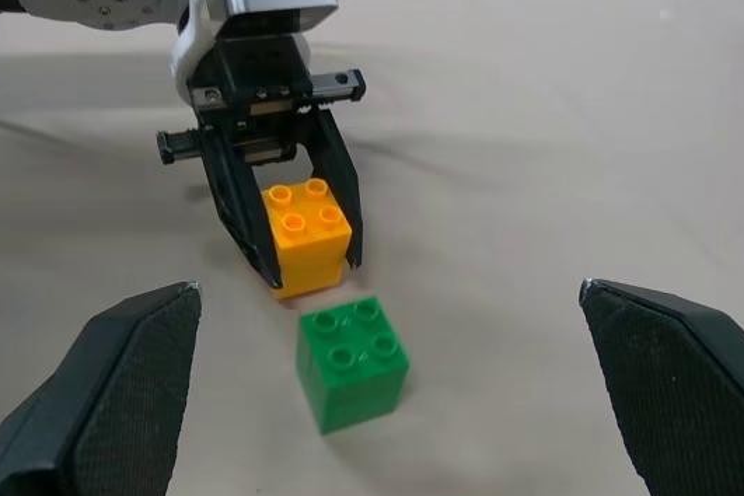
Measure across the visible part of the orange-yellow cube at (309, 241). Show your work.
Physical size ~ 4.6 cm
Opposite edges: (303, 183), (315, 289)
Apparent size = sqrt((315 - 303)**2 + (289 - 183)**2) = 107 px
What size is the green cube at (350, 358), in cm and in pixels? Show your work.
Physical size ~ 4.4 cm
Opposite edges: (333, 306), (370, 418)
Apparent size = sqrt((370 - 333)**2 + (418 - 306)**2) = 118 px
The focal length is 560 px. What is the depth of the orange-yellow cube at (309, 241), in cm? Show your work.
Distance = focal length * physical size / apparent size = 560 * 4.6 / 107 = 24.1 cm
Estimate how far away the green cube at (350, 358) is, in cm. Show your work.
Distance = focal length * physical size / apparent size = 560 * 4.4 / 118 = 20.9 cm
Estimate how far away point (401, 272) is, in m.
0.251
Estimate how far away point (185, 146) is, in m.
0.249
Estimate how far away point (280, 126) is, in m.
0.251
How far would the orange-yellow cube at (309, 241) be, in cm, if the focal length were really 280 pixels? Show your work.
Distance = focal length * physical size / apparent size = 280 * 4.6 / 107 = 12.0 cm
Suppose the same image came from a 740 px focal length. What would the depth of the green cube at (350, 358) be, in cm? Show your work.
Distance = focal length * physical size / apparent size = 740 * 4.4 / 118 = 27.6 cm
